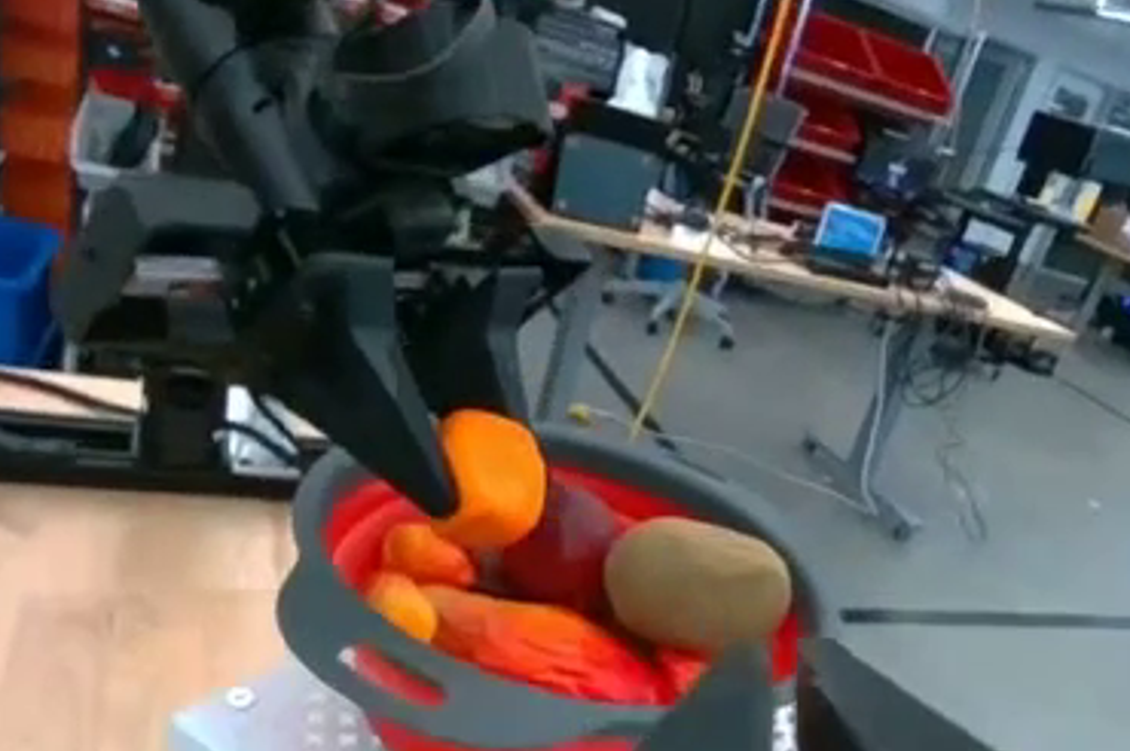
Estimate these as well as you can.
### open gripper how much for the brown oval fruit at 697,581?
roughly 46 mm

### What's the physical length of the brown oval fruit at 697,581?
roughly 70 mm

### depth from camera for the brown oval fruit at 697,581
roughly 357 mm

